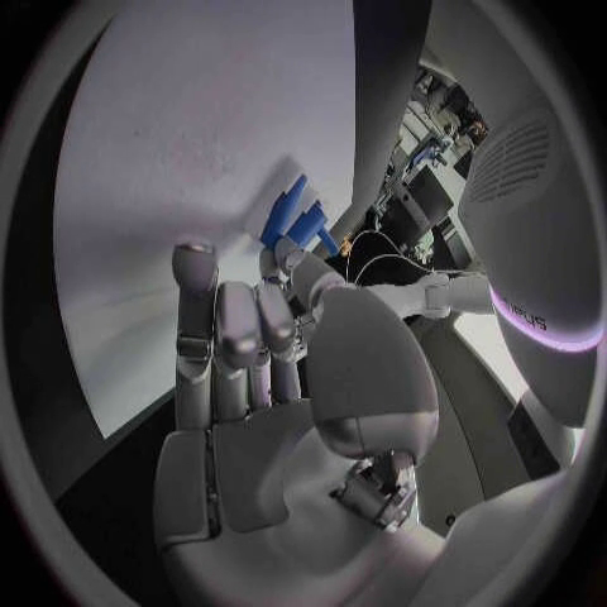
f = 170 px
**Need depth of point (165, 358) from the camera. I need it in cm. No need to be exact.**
15

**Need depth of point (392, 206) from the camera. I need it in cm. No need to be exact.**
105

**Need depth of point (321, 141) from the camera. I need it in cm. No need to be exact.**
10

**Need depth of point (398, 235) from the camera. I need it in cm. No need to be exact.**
111

